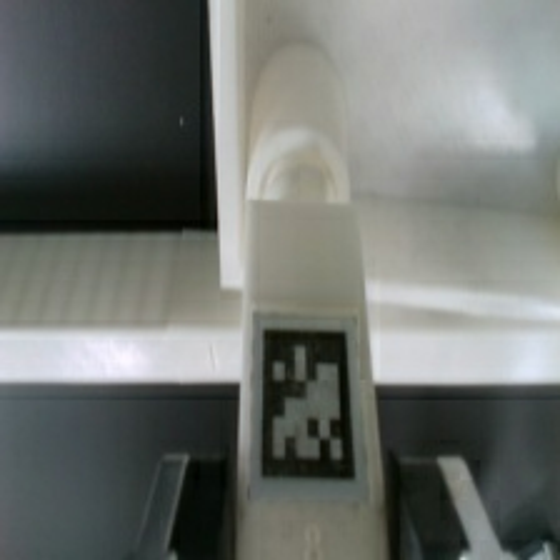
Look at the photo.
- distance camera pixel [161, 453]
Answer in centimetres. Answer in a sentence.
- Seen from the camera, pixel [161, 453] lies at a depth of 26.3cm.
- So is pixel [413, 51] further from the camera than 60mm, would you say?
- Yes
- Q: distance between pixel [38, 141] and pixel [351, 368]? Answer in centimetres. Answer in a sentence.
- Pixel [351, 368] lies at a distance from pixel [38, 141] of about 13.9cm.
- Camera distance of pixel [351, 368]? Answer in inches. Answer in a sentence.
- The depth of pixel [351, 368] is 3.1in.
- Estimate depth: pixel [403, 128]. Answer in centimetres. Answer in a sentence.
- Seen from the camera, pixel [403, 128] lies at a depth of 14.7cm.
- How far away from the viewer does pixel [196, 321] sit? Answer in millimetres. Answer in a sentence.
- In this image, the depth of pixel [196, 321] is roughly 156mm.
